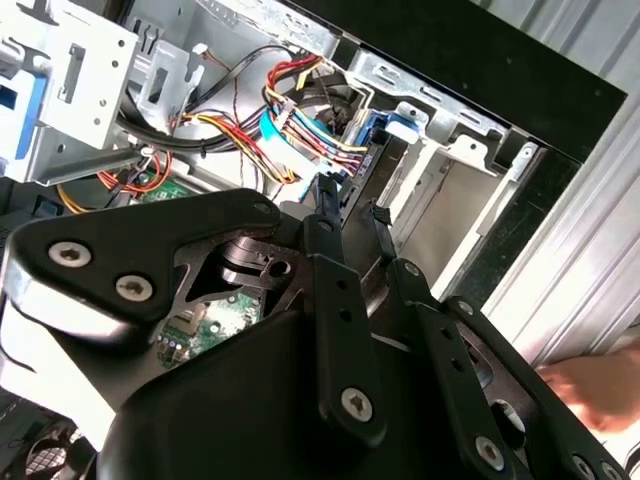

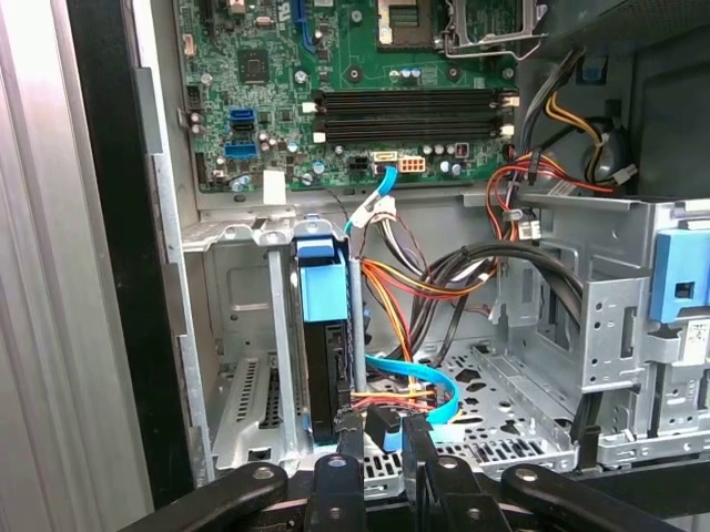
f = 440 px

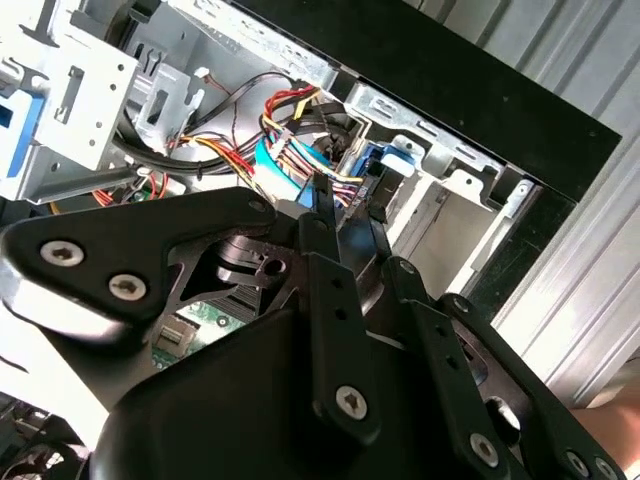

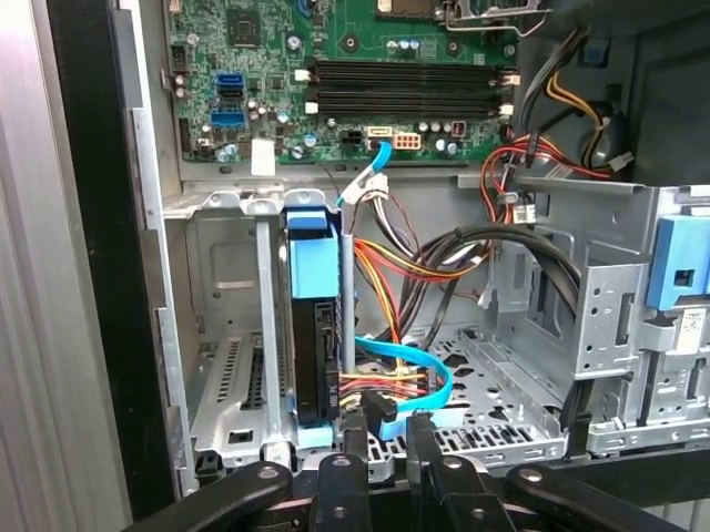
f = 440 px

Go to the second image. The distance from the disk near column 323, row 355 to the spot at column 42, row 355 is 27.3 centimeters.
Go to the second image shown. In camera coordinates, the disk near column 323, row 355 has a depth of 21.7 centimeters.
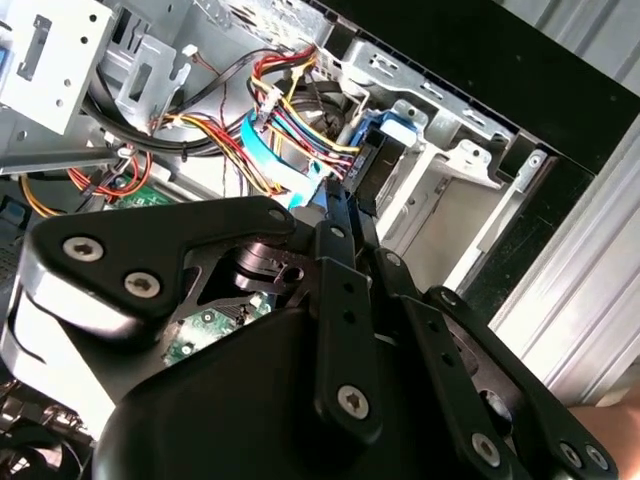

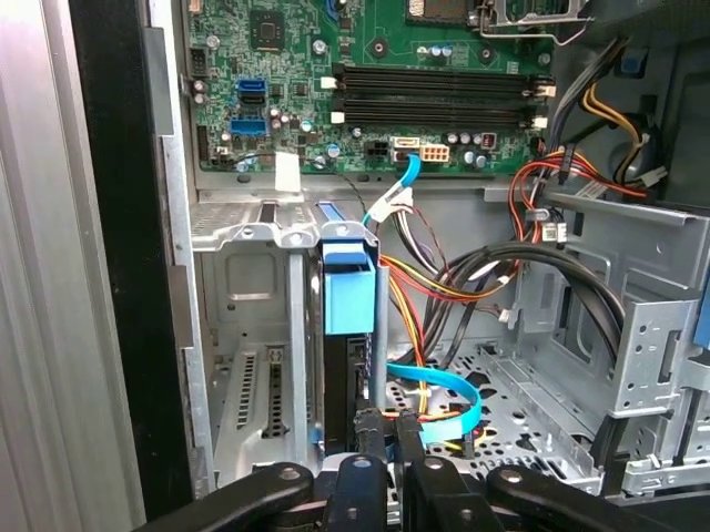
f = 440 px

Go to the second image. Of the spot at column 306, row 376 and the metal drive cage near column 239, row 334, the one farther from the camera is the metal drive cage near column 239, row 334.
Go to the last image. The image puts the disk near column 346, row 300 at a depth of 18.3 centimeters.
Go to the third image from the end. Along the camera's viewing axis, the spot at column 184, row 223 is 32.8 centimeters out.
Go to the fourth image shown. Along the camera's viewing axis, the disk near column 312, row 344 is 20.8 centimeters out.
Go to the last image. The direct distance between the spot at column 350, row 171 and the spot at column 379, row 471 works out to 22.8 centimeters.
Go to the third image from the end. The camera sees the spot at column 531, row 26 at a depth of 30.2 centimeters.
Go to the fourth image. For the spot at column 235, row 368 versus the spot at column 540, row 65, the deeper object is the spot at column 540, row 65.
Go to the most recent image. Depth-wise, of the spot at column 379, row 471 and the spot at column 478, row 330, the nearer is the spot at column 379, row 471.
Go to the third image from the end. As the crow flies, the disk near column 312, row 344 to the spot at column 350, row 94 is 18.7 centimeters.
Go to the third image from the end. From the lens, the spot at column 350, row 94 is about 30.6 centimeters away.
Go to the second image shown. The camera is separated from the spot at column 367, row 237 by 35.8 centimeters.
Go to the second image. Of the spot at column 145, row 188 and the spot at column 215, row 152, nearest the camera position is the spot at column 145, row 188.
